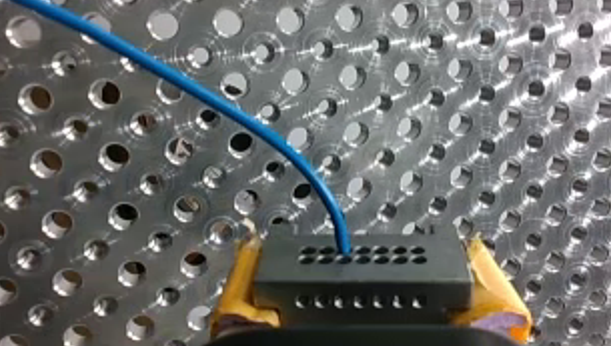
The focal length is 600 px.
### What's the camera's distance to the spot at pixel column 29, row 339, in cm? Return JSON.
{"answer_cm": 21}

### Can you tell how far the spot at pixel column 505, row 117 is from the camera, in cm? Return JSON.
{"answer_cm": 22}

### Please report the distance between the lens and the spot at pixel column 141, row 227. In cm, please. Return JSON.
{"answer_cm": 21}

